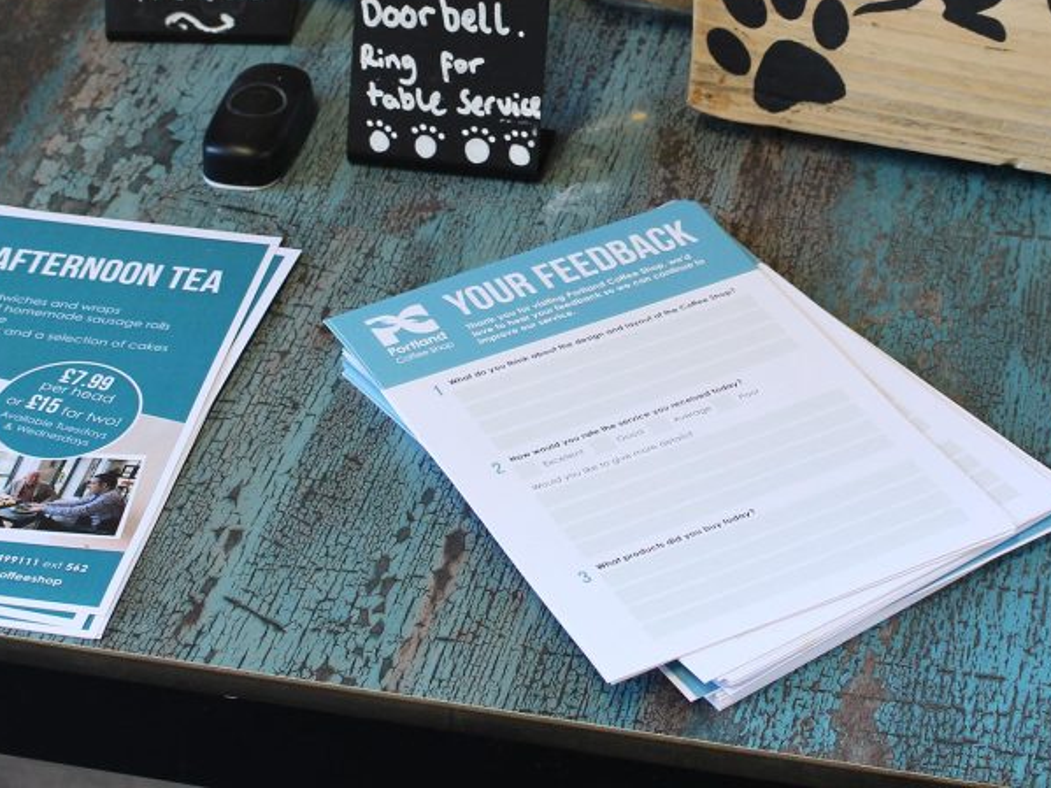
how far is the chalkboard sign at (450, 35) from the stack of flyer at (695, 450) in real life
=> Around 19.9 cm
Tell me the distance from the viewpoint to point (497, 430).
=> Around 112.6 cm
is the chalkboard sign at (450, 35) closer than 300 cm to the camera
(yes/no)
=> Yes
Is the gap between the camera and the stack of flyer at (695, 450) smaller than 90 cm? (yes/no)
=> No
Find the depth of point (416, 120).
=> Around 123.7 cm
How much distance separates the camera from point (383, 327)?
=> Around 116.3 cm
